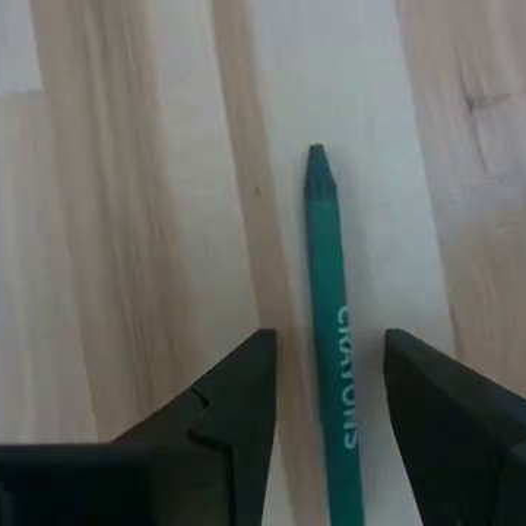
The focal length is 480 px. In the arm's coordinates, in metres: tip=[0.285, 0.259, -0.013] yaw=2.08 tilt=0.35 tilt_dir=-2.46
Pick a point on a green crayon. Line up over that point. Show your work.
Green crayon: pixel (332, 336)
Where the gripper would land: (333, 347)
Gap right in the picture ≈ -0.001 m
Gap up in the picture ≈ 0.003 m
Picture right, in the arm's axes = (cos(yaw), sin(yaw)) = (cos(2.08), sin(2.08)) = (-0.487, 0.873)
Picture up, in the arm's axes = (-sin(yaw), cos(yaw)) = (-0.873, -0.487)
Move = gap right · picture right + gap up · picture up = -0.001 · (-0.487, 0.873) + 0.003 · (-0.873, -0.487) = (-0.002, -0.002) m
Goal = tip + move = (0.285, 0.259) + (-0.002, -0.002) = (0.283, 0.257) m
Length of the move = √((-0.002)² + (-0.002)²) = 0.003 m
Lined up to begin with (within 0.02 m)? 0.003 < 0.02, so yes
